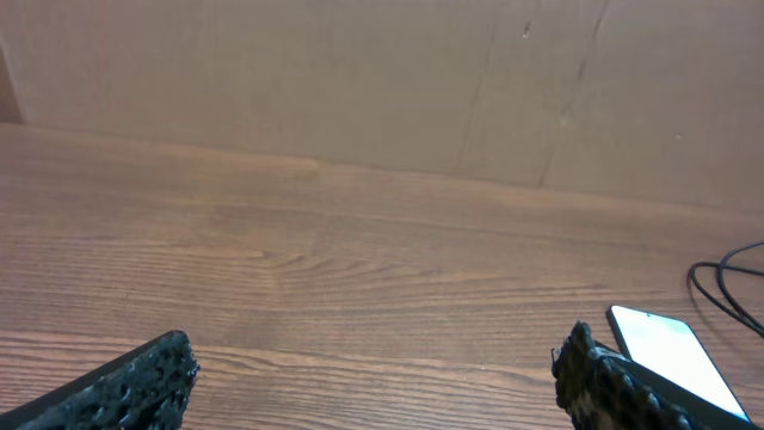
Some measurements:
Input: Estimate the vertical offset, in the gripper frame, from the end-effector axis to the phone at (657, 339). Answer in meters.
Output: 0.184 m down
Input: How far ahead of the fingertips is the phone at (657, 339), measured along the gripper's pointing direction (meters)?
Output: 0.195 m
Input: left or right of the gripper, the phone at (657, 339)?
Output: right
